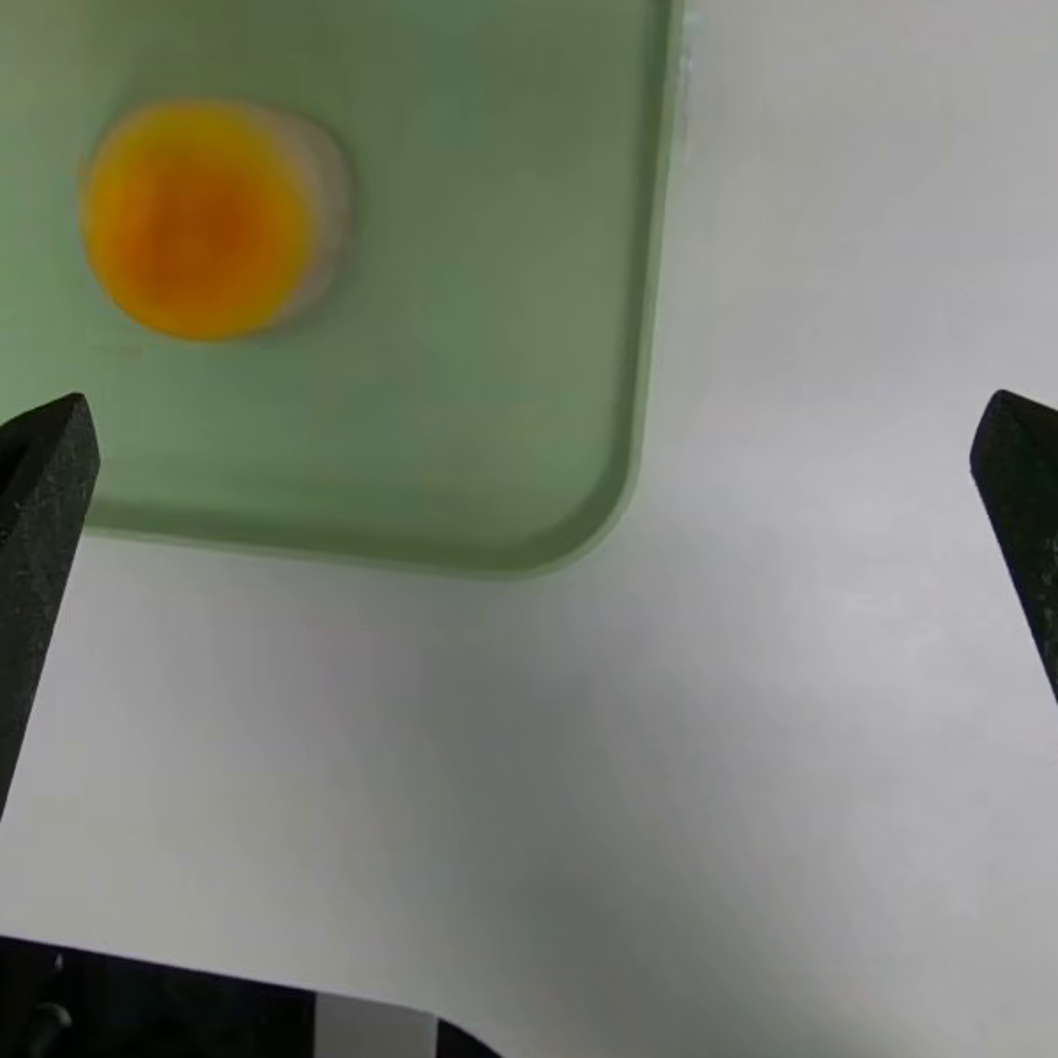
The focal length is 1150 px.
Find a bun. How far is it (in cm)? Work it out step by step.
Pixel: (210, 217)
Opposite edges: (84, 215), (350, 225)
Apparent size = sqrt((350 - 84)**2 + (225 - 215)**2) = 266 px
Actual size ~ 6.3 cm
Depth = focal length * actual size / apparent size = 1150 * 6.3 / 266 = 27.2 cm
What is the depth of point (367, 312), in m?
0.292
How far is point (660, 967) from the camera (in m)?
0.322
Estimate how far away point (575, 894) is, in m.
0.322
